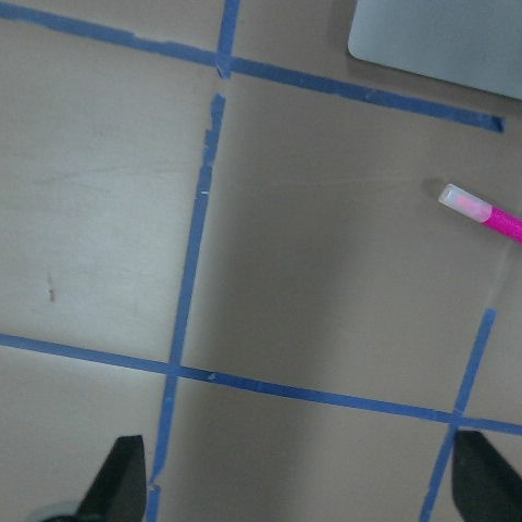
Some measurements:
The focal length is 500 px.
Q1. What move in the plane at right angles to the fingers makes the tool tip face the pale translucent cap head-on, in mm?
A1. Correction is 149 mm to the right and 77 mm up.

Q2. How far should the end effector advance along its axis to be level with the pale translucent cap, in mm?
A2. 230 mm ahead.

